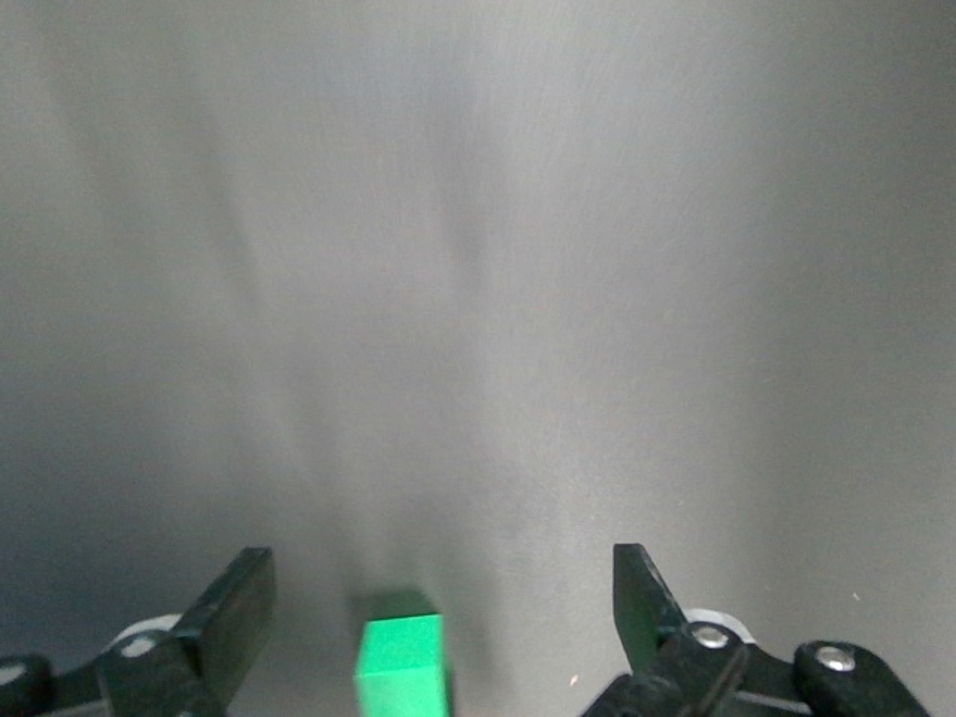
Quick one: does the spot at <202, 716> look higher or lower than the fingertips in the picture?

lower

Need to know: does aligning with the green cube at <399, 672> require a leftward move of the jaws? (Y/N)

Y

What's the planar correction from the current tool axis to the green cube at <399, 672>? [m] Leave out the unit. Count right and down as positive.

-0.026, 0.080

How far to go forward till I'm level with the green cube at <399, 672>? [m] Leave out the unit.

0.082

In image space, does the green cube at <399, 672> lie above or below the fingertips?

below

